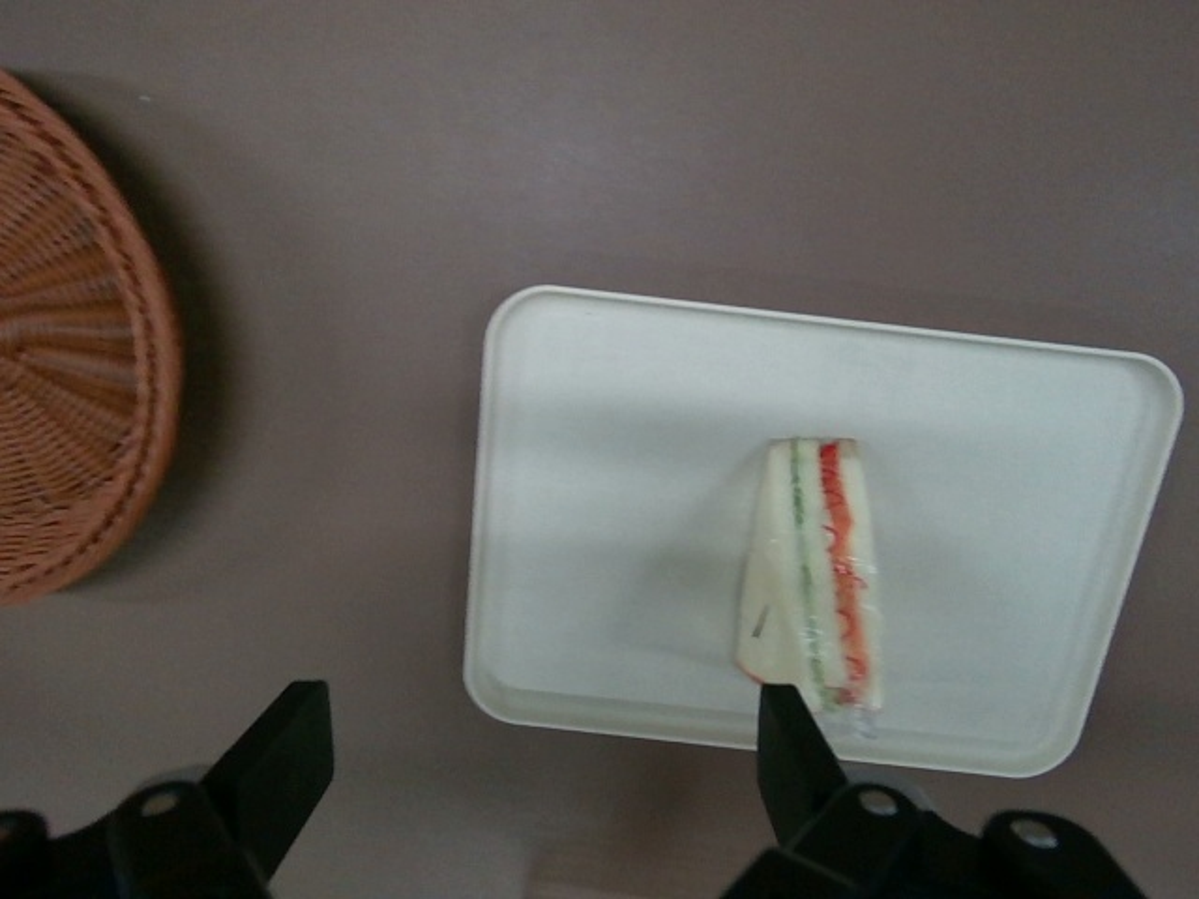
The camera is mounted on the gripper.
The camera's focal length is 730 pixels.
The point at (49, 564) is 2 inches above the table.
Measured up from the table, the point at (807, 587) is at 3 inches.
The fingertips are 10 inches off the table.
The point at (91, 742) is 0 inches above the table.
